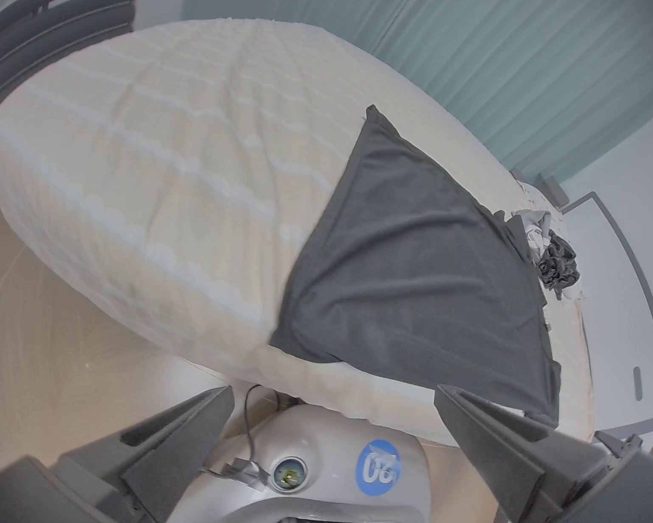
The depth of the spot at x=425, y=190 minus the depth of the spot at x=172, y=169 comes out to 6.2 inches.
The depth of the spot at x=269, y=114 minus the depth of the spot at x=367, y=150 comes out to -2.1 inches.
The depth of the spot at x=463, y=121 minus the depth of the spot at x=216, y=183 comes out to 43.7 inches.
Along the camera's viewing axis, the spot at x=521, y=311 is 12.8 inches out.
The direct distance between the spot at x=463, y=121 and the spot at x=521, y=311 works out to 62.3 inches.
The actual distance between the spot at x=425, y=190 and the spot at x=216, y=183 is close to 11.3 inches.
